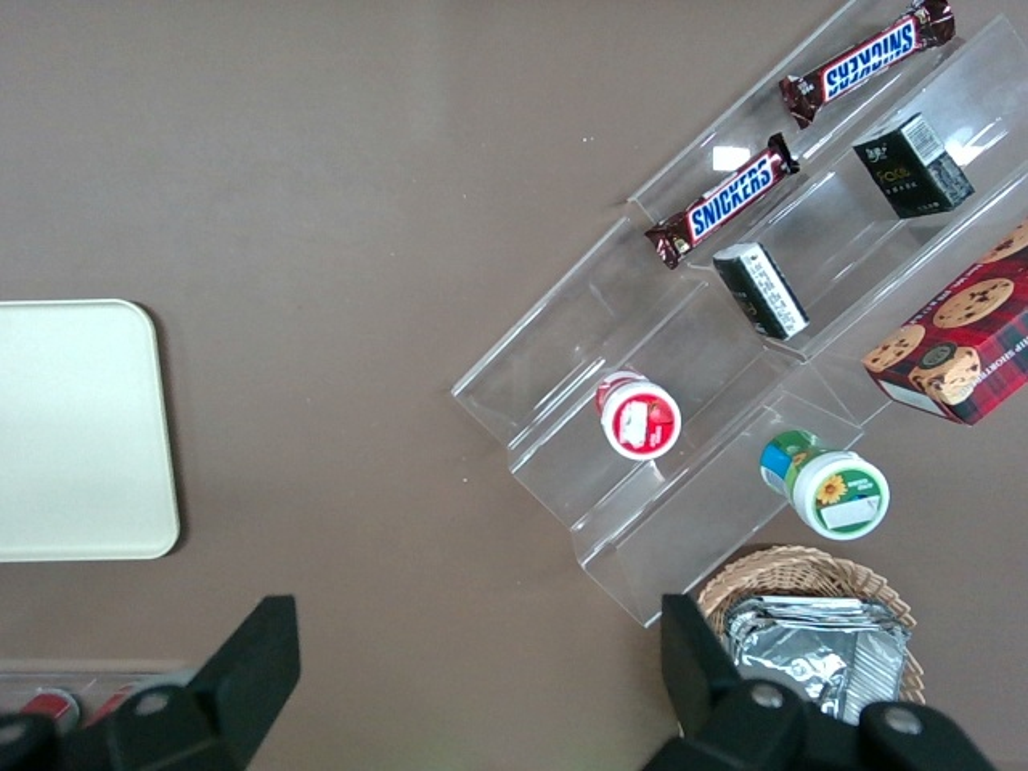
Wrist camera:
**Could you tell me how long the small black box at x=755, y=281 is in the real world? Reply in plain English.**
Judging from the image, the small black box at x=755, y=281 is about 2.9 inches long.

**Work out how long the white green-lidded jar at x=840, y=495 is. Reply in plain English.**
Taking its longest dimension, the white green-lidded jar at x=840, y=495 measures about 3.4 inches.

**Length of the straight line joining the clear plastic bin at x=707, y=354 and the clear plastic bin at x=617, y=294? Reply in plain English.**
The vector from the clear plastic bin at x=707, y=354 to the clear plastic bin at x=617, y=294 has a length of 4.1 inches.

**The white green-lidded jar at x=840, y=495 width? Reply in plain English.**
The white green-lidded jar at x=840, y=495 is approximately 1.8 inches in width.

